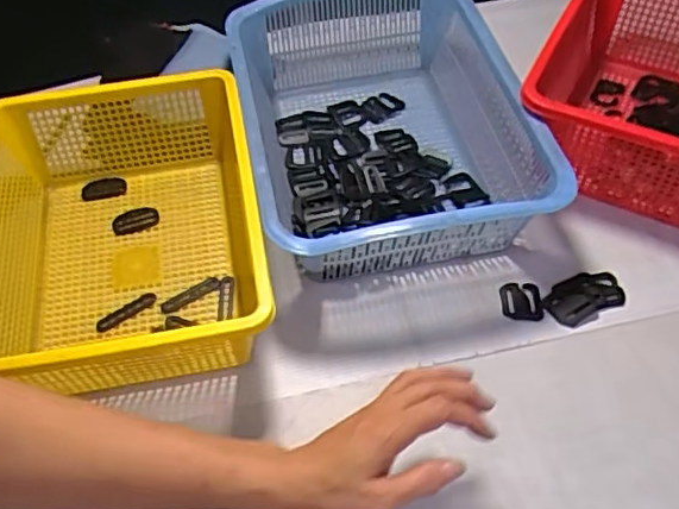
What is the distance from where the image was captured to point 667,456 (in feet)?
1.770

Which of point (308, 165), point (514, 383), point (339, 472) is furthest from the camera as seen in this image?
point (308, 165)

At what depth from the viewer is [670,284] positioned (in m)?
0.644

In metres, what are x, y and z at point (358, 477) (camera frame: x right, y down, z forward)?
(0.011, 0.135, 0.423)

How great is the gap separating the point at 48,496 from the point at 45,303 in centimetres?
26.5

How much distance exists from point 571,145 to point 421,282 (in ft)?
0.608

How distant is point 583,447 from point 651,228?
0.238 m

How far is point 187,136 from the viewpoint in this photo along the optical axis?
0.701 metres

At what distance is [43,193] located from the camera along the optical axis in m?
0.693

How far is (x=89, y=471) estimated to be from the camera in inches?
15.72

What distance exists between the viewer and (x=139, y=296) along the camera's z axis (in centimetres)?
62.3

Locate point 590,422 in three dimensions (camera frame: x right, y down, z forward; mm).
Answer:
(197, 133, 556)

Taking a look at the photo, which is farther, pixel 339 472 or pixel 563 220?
pixel 563 220

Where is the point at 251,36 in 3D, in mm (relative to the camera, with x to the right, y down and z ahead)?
(-97, -240, 760)

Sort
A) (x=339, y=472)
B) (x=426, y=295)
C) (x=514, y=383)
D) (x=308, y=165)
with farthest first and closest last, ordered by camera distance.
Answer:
(x=308, y=165), (x=426, y=295), (x=514, y=383), (x=339, y=472)

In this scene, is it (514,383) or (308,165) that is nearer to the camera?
(514,383)

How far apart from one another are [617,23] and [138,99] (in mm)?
525

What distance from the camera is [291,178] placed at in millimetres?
709

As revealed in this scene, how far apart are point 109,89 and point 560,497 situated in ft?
1.734

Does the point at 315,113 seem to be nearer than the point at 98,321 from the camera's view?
No

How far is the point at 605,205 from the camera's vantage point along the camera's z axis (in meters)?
0.684

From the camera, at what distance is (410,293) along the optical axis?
63.2cm

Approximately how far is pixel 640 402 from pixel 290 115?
44.7cm
